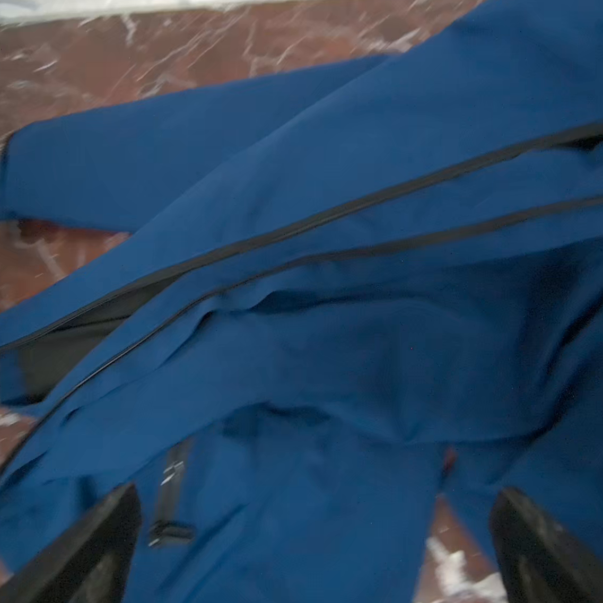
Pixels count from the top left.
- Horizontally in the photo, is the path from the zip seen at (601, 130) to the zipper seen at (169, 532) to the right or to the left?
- Left
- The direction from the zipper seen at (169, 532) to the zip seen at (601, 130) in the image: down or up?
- Up
